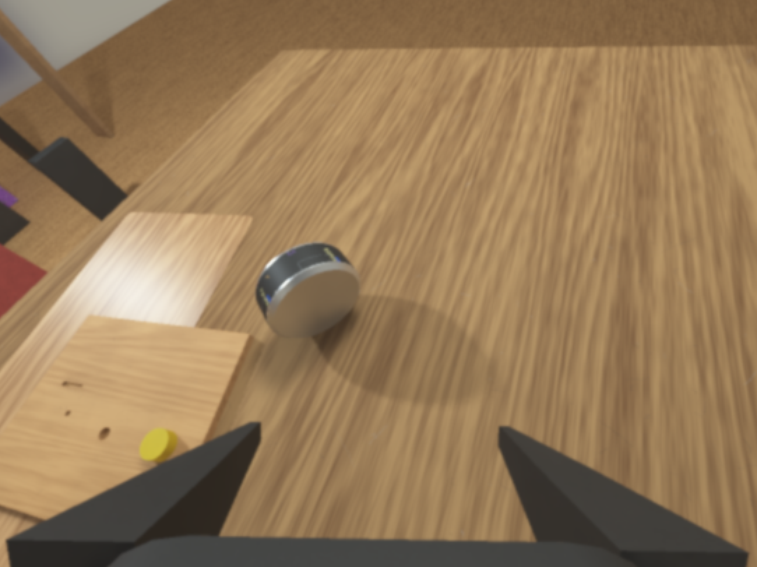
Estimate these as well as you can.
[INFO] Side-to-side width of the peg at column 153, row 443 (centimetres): 2.3 centimeters
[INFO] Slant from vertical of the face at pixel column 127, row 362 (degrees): 90 deg
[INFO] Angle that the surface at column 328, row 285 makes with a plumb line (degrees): 0 deg
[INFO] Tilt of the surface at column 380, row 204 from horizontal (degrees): 0 deg
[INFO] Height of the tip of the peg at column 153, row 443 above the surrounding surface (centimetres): 1.1 centimeters
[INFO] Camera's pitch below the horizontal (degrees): 55 deg
